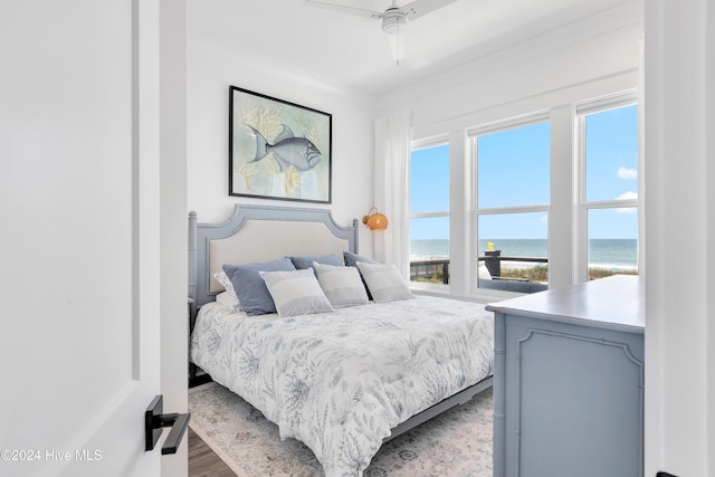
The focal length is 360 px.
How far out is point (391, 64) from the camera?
3766 mm

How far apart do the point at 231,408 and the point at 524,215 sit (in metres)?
3.06

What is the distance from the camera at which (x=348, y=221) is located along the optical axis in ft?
14.5

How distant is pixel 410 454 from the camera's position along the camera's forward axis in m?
1.99

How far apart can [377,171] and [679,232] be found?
14.0ft

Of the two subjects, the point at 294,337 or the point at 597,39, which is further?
the point at 597,39

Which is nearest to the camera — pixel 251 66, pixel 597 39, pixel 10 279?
pixel 10 279

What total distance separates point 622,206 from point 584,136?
2.22 ft

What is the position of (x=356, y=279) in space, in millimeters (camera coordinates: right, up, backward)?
(-5, -366, -3230)

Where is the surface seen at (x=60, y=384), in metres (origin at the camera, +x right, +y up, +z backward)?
(-0.30, -0.15, -0.37)

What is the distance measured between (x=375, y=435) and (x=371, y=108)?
3.94 m

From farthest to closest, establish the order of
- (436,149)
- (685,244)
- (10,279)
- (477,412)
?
(436,149)
(477,412)
(685,244)
(10,279)

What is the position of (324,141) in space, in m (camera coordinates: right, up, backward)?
(-0.37, 1.10, -4.14)

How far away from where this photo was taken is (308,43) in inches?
132

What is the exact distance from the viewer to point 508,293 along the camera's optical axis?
363 cm

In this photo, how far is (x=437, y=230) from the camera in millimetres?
4254

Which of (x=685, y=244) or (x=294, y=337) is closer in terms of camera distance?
(x=685, y=244)

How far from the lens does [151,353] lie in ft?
2.18

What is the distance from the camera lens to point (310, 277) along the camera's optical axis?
2.95m

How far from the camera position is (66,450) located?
37 cm

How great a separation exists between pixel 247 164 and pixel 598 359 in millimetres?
3220

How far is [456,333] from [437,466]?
758 millimetres

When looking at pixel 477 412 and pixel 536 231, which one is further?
pixel 536 231
